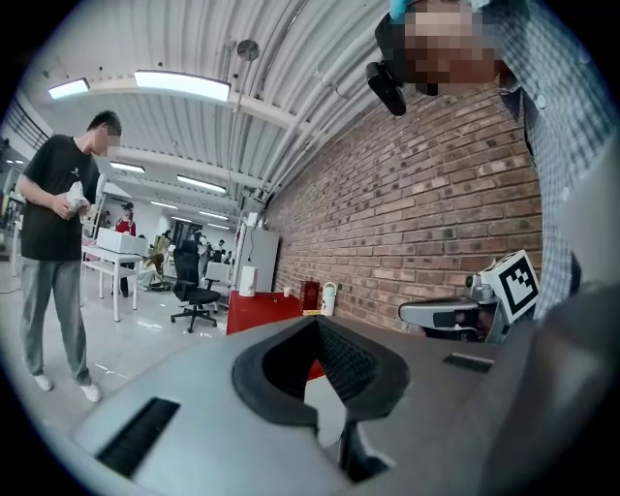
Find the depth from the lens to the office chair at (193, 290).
1.723 m.

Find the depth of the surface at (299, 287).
1.437 m.

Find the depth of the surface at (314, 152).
1.789 m.

